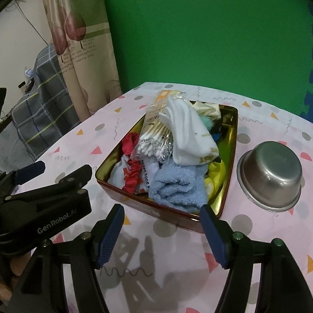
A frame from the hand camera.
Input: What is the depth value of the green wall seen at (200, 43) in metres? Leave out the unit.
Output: 0.356
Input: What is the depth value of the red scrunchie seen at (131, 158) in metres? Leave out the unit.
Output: 0.222
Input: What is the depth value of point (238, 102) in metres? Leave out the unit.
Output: 0.355
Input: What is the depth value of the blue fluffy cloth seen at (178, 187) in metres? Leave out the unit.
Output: 0.141
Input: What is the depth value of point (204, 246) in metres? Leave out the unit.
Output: 0.147
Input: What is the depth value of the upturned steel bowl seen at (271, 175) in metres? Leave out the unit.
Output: 0.151
